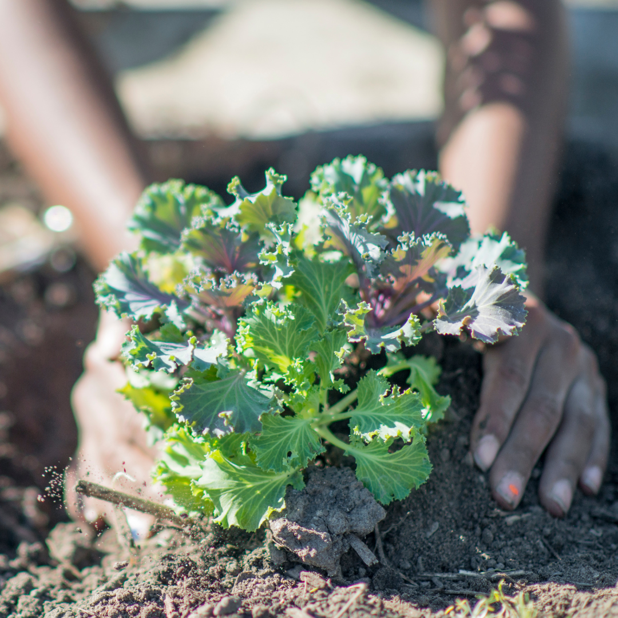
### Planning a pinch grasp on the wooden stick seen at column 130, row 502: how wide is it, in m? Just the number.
0.006

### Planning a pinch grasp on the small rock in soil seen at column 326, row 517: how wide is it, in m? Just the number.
0.045

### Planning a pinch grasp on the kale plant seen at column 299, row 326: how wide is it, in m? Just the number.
0.193

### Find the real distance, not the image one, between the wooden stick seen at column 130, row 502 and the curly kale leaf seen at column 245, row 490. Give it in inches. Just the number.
2.4

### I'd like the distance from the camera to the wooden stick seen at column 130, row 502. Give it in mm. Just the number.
396

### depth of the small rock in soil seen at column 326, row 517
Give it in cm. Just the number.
37.3

